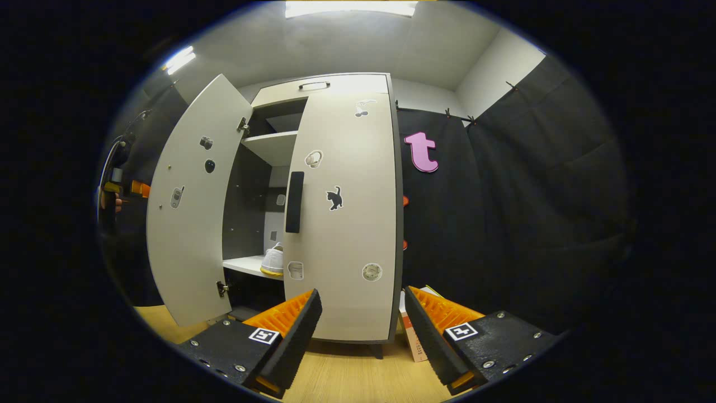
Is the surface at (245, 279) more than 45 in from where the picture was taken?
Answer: no
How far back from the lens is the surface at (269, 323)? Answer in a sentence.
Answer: The distance between the camera and the surface at (269, 323) comes out to 3.2 in.
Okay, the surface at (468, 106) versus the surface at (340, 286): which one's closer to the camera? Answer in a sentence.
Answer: For the surface at (468, 106) versus the surface at (340, 286), closer to the camera is the surface at (340, 286).
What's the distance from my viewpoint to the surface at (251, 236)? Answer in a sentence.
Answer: The distance between the camera and the surface at (251, 236) comes out to 24.1 in.
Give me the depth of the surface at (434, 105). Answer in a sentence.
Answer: In camera coordinates, the surface at (434, 105) has a depth of 61.5 in.
